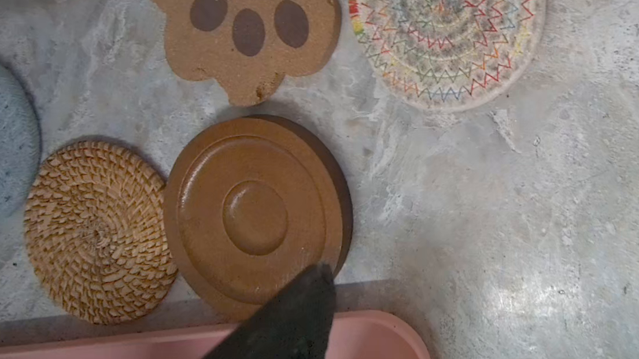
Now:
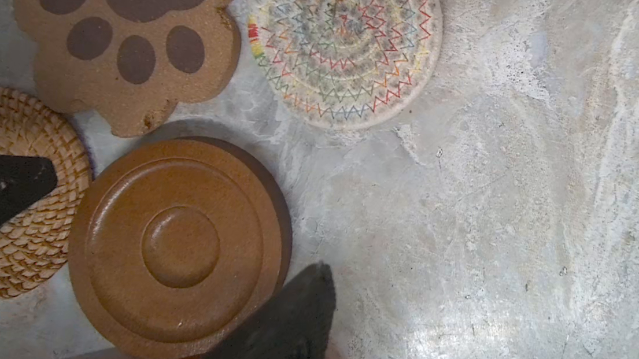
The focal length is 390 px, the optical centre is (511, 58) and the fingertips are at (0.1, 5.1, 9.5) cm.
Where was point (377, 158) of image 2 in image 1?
[472, 142]
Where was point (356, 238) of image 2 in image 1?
[450, 220]
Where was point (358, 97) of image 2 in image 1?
[455, 78]
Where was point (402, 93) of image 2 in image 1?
[501, 77]
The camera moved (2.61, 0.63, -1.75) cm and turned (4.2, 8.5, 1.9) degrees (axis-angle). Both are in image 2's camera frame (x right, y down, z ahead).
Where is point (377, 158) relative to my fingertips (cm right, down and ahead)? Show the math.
Match in image 1: (472, 142)
Lens distortion: small
Without the rotation = (472, 142) rotated by (-4.2, -8.5, -1.9) degrees = (414, 177)
Parallax in x = 414 − 377 = 37 px
Pixels from centre = 414 − 511 = -97 px
Depth = (focal length × move right − pixels from centre × move ahead) / parallax = (390 × 2.61 − (-97) × (-1.75)) / 37 = (1017.9 − 169.75) / 37 = 848.15 / 37 = 22.9 cm
Right of the camera ≈ -7.9 cm
Down from the camera ≈ 5.5 cm
From the fingertips = (right, down, depth) − fingertips = (-7.9, 5.5, 22.9) − (0.1, 5.1, 9.5) = (-8.0, 0.4, 13.4) cm
Is that point where the fingertips would close? no
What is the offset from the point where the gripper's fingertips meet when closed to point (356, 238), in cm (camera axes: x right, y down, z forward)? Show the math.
Match in image 1: (450, 220)
Lens distortion: small
Without the rotation = (450, 220) rotated by (-4.2, -8.5, -1.9) degrees = (392, 264)
Parallax in x = 392 − 356 = 36 px
Pixels from centre = 392 − 511 = -119 px
Depth = (focal length × move right − pixels from centre × move ahead) / parallax = (390 × 2.61 − (-119) × (-1.75)) / 36 = (1017.9 − 208.25) / 36 = 809.65 / 36 = 22.5 cm
Right of the camera ≈ -9.0 cm
Down from the camera ≈ 9.7 cm
From the fingertips = (right, down, depth) − fingertips = (-9.0, 9.7, 22.5) − (0.1, 5.1, 9.5) = (-9.1, 4.6, 13.0) cm
Is that point where the fingertips would close? no
